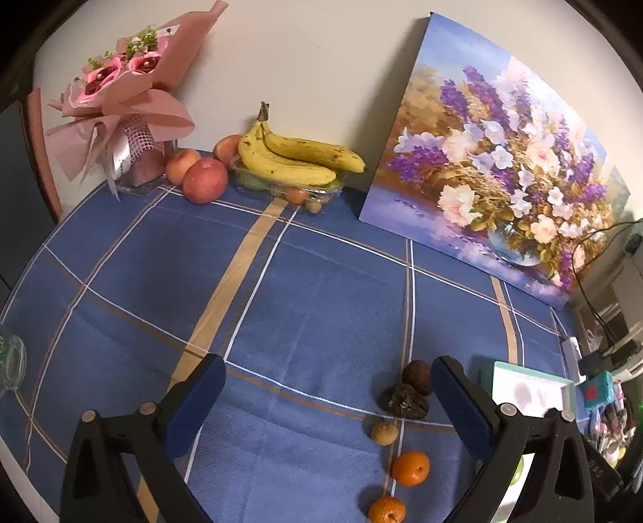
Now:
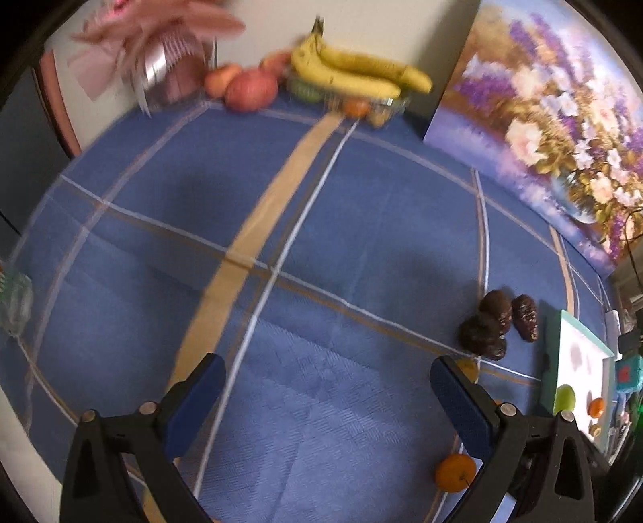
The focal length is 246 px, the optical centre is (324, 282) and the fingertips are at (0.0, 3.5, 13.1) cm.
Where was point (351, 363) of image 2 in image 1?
[284, 429]
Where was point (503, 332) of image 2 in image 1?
[426, 395]
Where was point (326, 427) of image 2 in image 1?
[269, 477]
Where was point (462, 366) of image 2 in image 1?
[385, 427]
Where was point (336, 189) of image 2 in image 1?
[274, 283]
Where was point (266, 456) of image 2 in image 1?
[224, 497]
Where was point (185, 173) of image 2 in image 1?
[150, 266]
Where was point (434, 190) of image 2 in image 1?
[364, 271]
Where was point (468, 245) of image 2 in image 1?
[393, 320]
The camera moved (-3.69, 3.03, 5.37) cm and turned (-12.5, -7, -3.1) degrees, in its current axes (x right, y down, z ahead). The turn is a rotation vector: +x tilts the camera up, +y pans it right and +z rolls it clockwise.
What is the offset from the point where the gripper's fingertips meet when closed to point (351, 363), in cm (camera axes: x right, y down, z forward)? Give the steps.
In image 1: (284, 429)
Lens distortion: too large to triangulate
Depth: about 17.7 cm
Right of the camera: about 2.0 cm
Down from the camera: about 6.0 cm
From the fingertips = (right, down, depth) - fingertips = (2.0, 6.0, 17.7) - (0.0, 3.5, 13.1) = (2.0, 2.5, 4.6) cm
If I closed now, would that point be between the fingertips? no
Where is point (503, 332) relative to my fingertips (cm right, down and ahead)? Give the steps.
In image 1: (426, 395)
Lens distortion: too large to triangulate
Depth: about 19.2 cm
Right of the camera: about 17.6 cm
Down from the camera: about 4.9 cm
From the fingertips = (right, down, depth) - fingertips = (17.6, 4.9, 19.2) - (0.0, 3.5, 13.1) = (17.6, 1.4, 6.1) cm
If I closed now, would that point be between the fingertips? no
